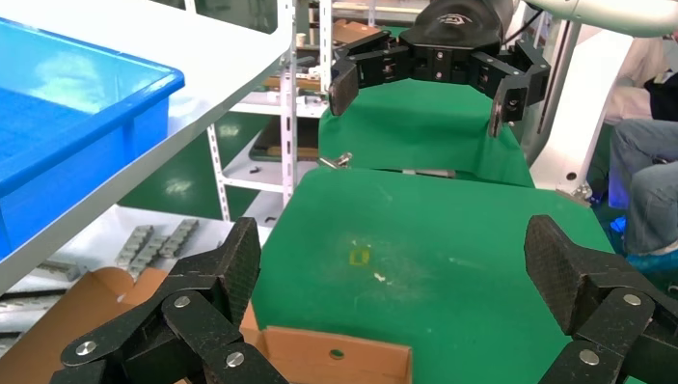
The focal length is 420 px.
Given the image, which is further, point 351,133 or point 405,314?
point 351,133

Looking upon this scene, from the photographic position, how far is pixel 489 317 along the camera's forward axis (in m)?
0.580

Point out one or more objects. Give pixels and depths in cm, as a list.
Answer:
- box wall (338,370): 50.3 cm

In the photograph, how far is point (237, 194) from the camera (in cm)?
218.8

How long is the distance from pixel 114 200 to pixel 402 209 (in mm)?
538

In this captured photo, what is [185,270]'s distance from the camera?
0.410 feet

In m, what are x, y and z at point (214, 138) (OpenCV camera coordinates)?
(-0.504, -0.217, 1.746)

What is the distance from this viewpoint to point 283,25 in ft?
2.340

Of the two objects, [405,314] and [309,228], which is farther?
[309,228]

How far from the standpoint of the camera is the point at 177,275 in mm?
123

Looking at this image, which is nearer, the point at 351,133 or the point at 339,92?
the point at 339,92

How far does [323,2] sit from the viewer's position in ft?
4.280

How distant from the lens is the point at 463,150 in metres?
1.349

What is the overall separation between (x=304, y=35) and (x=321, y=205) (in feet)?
5.664

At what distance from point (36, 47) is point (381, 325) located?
19.65 inches

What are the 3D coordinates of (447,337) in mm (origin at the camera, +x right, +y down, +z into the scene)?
(147, 196, 553)

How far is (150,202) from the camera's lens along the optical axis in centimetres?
215.8

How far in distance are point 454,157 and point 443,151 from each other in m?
0.044
